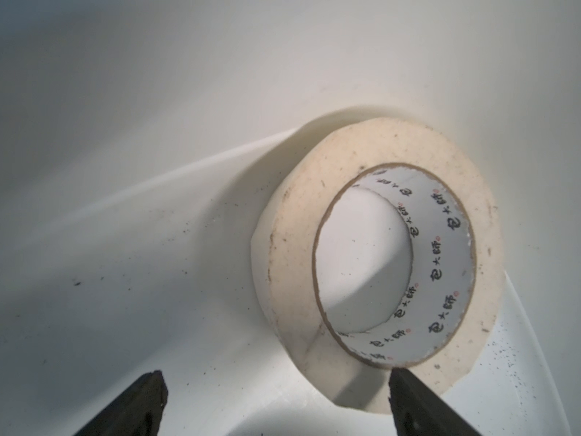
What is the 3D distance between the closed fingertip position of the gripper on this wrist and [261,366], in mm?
33

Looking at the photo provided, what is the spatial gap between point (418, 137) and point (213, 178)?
0.096 m

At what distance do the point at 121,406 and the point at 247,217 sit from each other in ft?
0.259

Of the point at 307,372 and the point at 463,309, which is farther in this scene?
the point at 463,309

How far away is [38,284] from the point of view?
0.305 feet

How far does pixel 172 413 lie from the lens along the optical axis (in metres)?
0.108

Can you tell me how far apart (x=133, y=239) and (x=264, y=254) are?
60mm

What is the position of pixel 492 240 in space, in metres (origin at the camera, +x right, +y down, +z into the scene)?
(0.098, 0.010, 0.123)

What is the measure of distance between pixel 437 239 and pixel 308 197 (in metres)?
0.083

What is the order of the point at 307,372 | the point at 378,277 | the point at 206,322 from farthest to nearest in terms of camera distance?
the point at 378,277 → the point at 206,322 → the point at 307,372

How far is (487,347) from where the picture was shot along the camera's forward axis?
163 millimetres

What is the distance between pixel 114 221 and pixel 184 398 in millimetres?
83

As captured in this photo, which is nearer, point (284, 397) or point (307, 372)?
point (307, 372)

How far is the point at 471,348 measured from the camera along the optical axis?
115 millimetres

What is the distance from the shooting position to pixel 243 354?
11.8 centimetres

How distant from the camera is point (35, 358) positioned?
0.305 ft

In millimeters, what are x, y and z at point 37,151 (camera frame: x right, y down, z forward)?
(-105, -26, 97)

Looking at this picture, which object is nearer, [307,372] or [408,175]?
[307,372]

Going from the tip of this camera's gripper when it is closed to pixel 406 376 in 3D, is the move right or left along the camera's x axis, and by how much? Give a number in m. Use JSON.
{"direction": "right", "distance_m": 0.043}

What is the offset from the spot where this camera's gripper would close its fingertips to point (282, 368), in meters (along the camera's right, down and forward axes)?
(0.000, 0.019, 0.030)

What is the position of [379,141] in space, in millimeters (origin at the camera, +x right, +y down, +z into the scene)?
(38, -30, 109)

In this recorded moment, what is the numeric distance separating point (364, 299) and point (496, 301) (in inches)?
2.38

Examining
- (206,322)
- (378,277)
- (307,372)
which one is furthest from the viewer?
(378,277)

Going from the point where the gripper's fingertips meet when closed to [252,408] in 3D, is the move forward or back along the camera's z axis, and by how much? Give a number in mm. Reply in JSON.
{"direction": "forward", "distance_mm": 25}

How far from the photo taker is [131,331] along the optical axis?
0.104m

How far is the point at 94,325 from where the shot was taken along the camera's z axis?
100mm

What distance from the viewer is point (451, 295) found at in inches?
4.86
